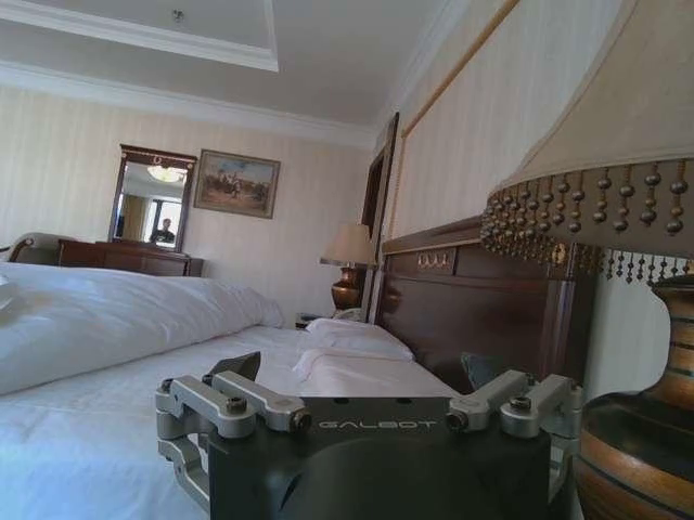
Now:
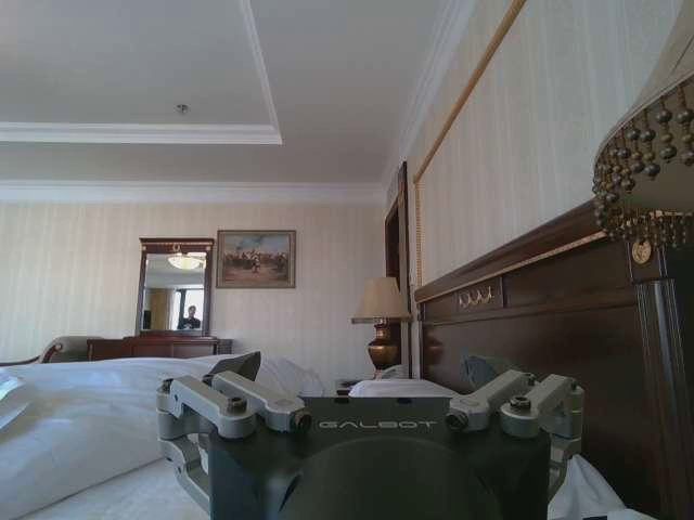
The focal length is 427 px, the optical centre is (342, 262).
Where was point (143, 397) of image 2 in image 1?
[117, 307]
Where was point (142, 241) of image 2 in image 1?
[123, 147]
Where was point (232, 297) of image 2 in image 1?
[208, 218]
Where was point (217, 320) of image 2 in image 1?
[191, 238]
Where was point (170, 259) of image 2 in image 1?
[150, 169]
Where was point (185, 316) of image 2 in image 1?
[159, 228]
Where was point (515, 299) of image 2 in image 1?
[463, 270]
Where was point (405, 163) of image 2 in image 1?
[397, 113]
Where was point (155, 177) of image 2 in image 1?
[142, 82]
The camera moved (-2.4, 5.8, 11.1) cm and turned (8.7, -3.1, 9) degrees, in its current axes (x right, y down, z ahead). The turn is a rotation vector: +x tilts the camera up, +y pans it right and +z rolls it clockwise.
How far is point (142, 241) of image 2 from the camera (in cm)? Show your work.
Match in image 1: (123, 147)
Lens distortion: small
With the camera's turn undone = (123, 147) rotated by (-8.7, 3.1, -9) degrees = (146, 248)
Parallax in y = 248 - 241 = 7 px, too small to triangulate
Depth by eye ≈ 420.7 cm
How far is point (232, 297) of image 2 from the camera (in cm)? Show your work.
Match in image 1: (208, 218)
Lens distortion: small
With the camera's turn undone = (208, 218) rotated by (-8.7, 3.1, -9) degrees = (233, 302)
Parallax in y = 302 - 297 = 5 px, too small to triangulate
Depth by eye ≈ 424.6 cm
